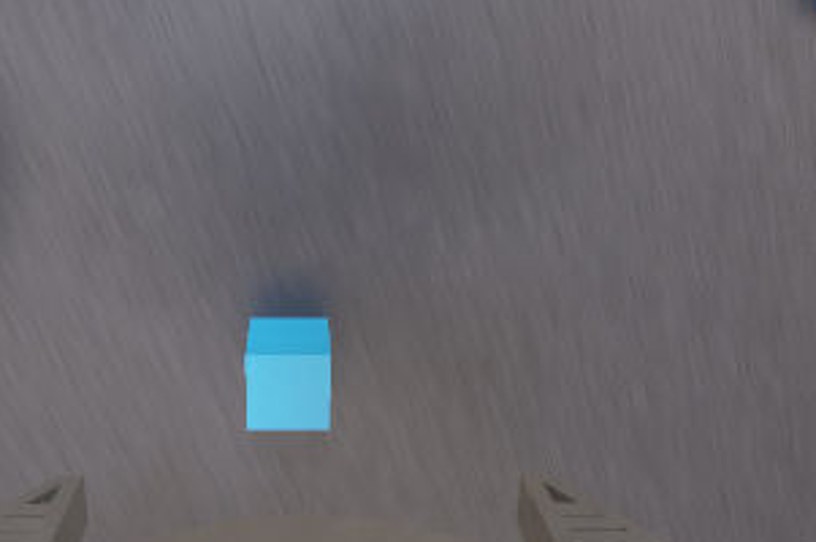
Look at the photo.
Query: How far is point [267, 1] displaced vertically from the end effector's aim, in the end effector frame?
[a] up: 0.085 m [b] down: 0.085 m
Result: a
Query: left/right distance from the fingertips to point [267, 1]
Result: left: 0.008 m
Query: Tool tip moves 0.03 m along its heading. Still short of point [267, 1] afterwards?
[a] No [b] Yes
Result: b
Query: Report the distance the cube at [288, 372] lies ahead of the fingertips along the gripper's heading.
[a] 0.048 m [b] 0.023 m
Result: a
